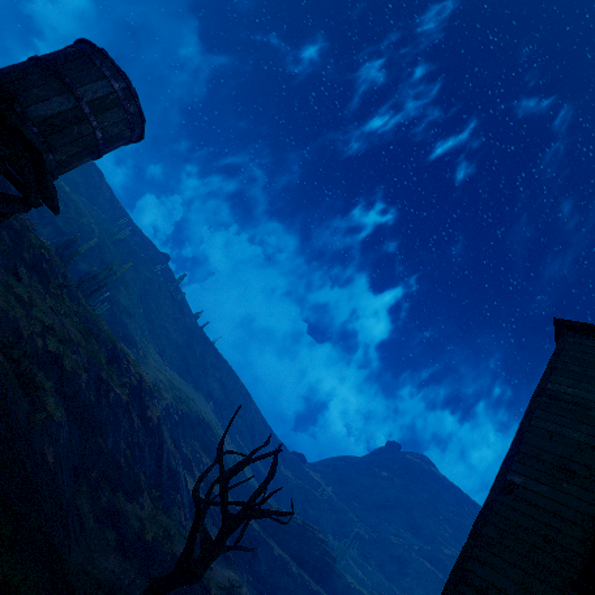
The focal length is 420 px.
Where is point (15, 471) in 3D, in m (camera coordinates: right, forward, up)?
(-6.19, 10.17, -3.85)

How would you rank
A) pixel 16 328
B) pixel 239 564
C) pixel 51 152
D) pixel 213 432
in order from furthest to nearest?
pixel 213 432 > pixel 239 564 > pixel 16 328 > pixel 51 152

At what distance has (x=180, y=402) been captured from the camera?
5284 centimetres

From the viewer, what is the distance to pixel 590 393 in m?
8.02

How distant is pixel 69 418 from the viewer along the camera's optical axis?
2011 centimetres

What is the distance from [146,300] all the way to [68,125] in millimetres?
70321

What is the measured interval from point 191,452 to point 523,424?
45.3m

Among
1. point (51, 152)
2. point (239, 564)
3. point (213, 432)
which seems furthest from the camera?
point (213, 432)

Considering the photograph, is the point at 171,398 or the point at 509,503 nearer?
the point at 509,503

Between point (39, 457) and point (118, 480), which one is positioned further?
point (118, 480)

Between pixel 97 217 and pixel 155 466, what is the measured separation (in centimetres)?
6238

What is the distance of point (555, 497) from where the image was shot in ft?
22.6

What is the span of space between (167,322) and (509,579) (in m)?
79.6

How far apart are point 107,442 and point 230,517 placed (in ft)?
39.1

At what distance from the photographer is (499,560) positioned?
6.60 m

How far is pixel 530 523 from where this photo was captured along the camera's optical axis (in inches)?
267

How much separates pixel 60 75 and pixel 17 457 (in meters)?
8.95

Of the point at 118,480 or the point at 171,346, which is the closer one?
the point at 118,480

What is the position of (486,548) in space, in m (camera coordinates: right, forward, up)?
(3.16, 6.78, -4.16)

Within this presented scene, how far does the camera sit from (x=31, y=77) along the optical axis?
973cm

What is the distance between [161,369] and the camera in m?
59.6

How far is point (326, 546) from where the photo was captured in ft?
177

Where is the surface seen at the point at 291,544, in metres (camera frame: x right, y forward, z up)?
(-0.35, 50.88, -29.20)
